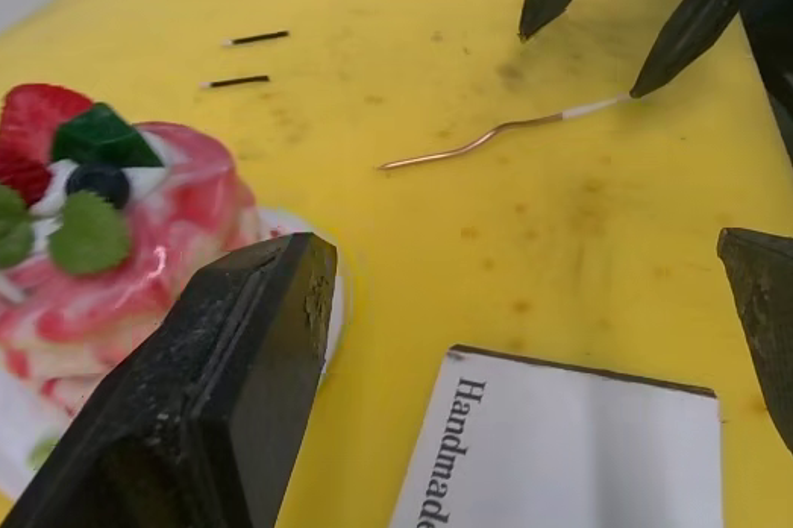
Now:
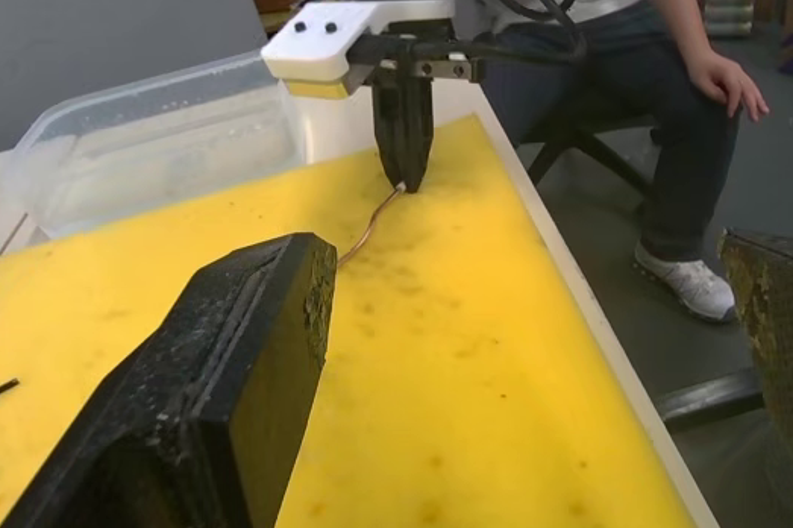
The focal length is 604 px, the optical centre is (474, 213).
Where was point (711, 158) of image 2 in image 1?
out of view
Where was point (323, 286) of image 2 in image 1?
on the gripper
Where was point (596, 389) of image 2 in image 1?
[750, 146]
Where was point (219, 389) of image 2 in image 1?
on the gripper
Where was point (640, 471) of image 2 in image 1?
[771, 203]
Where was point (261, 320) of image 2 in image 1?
on the gripper
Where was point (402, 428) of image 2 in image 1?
[573, 128]
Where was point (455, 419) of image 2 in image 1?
[619, 133]
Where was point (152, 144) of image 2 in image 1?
out of view
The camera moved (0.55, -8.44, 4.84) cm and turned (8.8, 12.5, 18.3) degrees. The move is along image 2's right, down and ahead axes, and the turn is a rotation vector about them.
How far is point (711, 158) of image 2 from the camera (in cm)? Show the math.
Match in image 1: out of view, so can't triangulate
Estimated depth ≈ 101.2 cm
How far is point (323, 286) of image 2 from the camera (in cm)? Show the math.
Match in image 1: it moves with the camera, so can't triangulate
Estimated depth ≈ 9.7 cm
